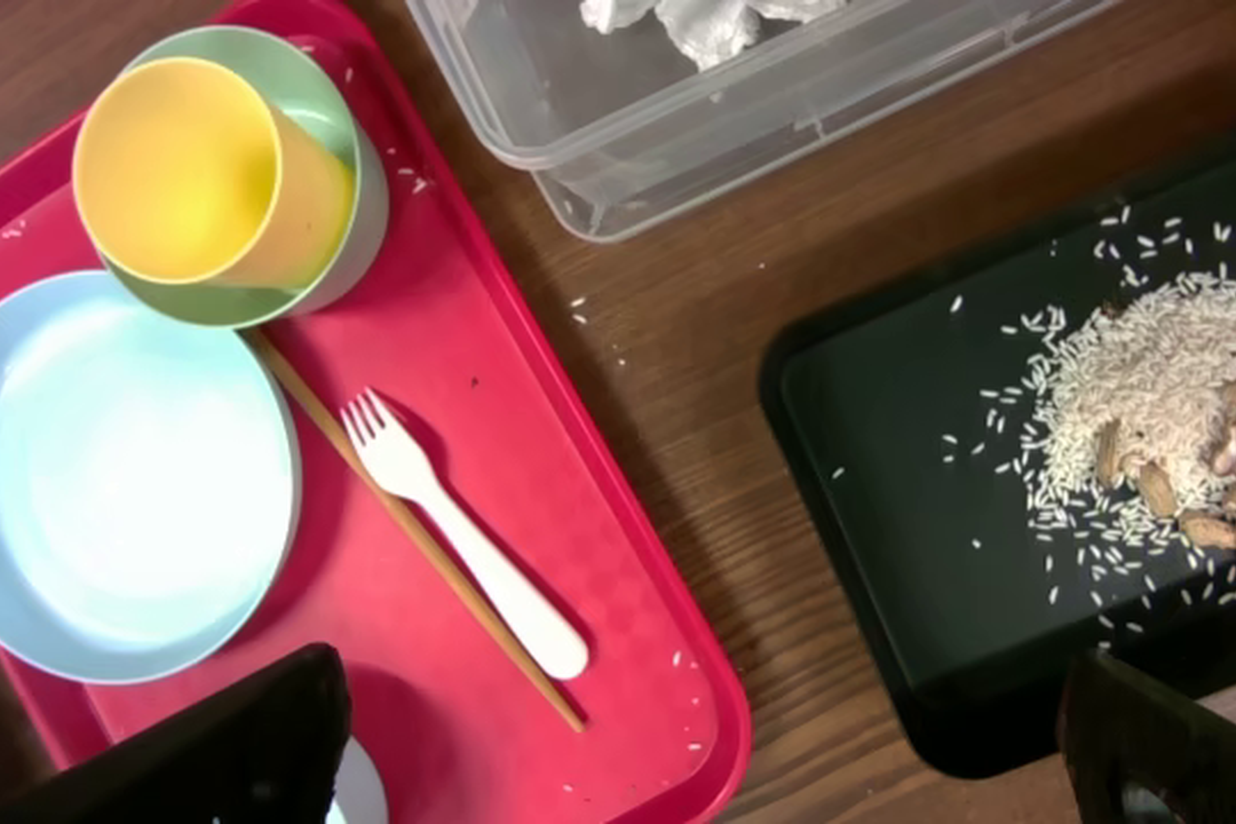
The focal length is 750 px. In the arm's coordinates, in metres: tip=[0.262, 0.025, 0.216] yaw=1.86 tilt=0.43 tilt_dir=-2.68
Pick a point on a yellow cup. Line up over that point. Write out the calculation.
Yellow cup: pixel (214, 193)
Where the gripper would land: (747, 489)
Error right in the picture: about -0.194 m
Error up in the picture: about 0.113 m
Picture right, in the arm's axes = (cos(yaw), sin(yaw)) = (cos(1.86), sin(1.86)) = (-0.285, 0.958)
Picture up, in the arm's axes = (-sin(yaw), cos(yaw)) = (-0.958, -0.285)
Move = error right * picture right + error up * picture up = -0.194 * (-0.285, 0.958) + 0.113 * (-0.958, -0.285) = (-0.053, -0.218) m
New position = tip + move = (0.262, 0.025) + (-0.053, -0.218) = (0.209, -0.193) m
Distance to move = sqrt((-0.053)^2 + (-0.218)^2) = 0.224 m
Lined up before moving (within 0.02 m)? 0.224 >= 0.02, so no
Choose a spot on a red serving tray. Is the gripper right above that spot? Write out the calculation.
Red serving tray: pixel (431, 339)
Where the gripper would land: (747, 489)
Error right in the picture: about -0.140 m
Error up in the picture: about 0.065 m
Picture right, in the arm's axes = (cos(yaw), sin(yaw)) = (cos(1.86), sin(1.86)) = (-0.285, 0.958)
Picture up, in the arm's axes = (-sin(yaw), cos(yaw)) = (-0.958, -0.285)
Move = error right * picture right + error up * picture up = -0.140 * (-0.285, 0.958) + 0.065 * (-0.958, -0.285) = (-0.022, -0.153) m
New position = tip + move = (0.262, 0.025) + (-0.022, -0.153) = (0.240, -0.128) m
Distance to move = sqrt((-0.022)^2 + (-0.153)^2) = 0.155 m
Lined up (within 0.02 m)? 0.155 >= 0.02, so no
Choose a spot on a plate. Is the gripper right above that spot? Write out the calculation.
Plate: pixel (138, 442)
Where the gripper would land: (747, 489)
Error right in the picture: about -0.284 m
Error up in the picture: about 0.017 m
Picture right, in the arm's axes = (cos(yaw), sin(yaw)) = (cos(1.86), sin(1.86)) = (-0.285, 0.958)
Picture up, in the arm's axes = (-sin(yaw), cos(yaw)) = (-0.958, -0.285)
Move = error right * picture right + error up * picture up = -0.284 * (-0.285, 0.958) + 0.017 * (-0.958, -0.285) = (0.065, -0.277) m
New position = tip + move = (0.262, 0.025) + (0.065, -0.277) = (0.327, -0.252) m
Distance to move = sqrt(0.065^2 + (-0.277)^2) = 0.285 m
Lined up (within 0.02 m)? 0.285 >= 0.02, so no
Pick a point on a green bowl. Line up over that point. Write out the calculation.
Green bowl: pixel (259, 56)
Where the gripper would land: (747, 489)
Error right in the picture: about -0.190 m
Error up in the picture: about 0.171 m
Picture right, in the arm's axes = (cos(yaw), sin(yaw)) = (cos(1.86), sin(1.86)) = (-0.285, 0.958)
Picture up, in the arm's axes = (-sin(yaw), cos(yaw)) = (-0.958, -0.285)
Move = error right * picture right + error up * picture up = -0.190 * (-0.285, 0.958) + 0.171 * (-0.958, -0.285) = (-0.110, -0.231) m
New position = tip + move = (0.262, 0.025) + (-0.110, -0.231) = (0.152, -0.206) m
Distance to move = sqrt((-0.110)^2 + (-0.231)^2) = 0.256 m
Lined up before moving (within 0.02 m)? 0.256 >= 0.02, so no
